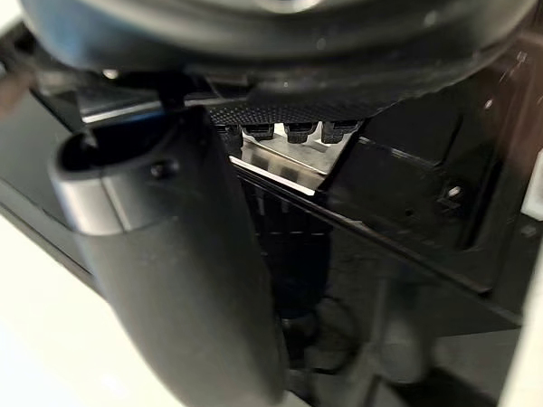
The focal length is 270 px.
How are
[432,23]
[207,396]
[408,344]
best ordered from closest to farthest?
[432,23] → [207,396] → [408,344]

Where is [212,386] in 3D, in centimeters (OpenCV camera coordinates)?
(-1.5, 4.6, 6.8)

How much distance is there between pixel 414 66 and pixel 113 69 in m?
0.053

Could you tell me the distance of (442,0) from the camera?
0.040m

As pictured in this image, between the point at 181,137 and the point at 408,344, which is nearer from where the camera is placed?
the point at 181,137

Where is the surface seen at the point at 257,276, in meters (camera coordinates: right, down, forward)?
(-0.004, 0.020, 0.076)

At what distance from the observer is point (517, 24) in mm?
46

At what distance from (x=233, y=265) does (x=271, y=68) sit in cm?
4.1

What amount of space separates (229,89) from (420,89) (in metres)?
0.039

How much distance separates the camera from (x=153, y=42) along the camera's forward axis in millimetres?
42

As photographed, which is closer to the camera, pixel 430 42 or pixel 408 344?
pixel 430 42

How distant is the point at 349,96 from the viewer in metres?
0.062

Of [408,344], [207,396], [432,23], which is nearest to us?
[432,23]

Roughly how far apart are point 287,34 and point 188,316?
5.5 cm

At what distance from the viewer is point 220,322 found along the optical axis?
2.40 inches

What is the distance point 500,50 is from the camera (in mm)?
51

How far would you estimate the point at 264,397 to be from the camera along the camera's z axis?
0.251 feet

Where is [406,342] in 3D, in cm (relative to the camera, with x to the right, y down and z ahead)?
(7.2, 7.4, 14.4)

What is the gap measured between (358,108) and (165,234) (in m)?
0.055

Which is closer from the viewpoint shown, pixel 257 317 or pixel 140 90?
pixel 140 90

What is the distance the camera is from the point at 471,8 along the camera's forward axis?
0.040 m

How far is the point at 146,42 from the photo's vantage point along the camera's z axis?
0.140 ft

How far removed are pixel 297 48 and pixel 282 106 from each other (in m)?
0.022
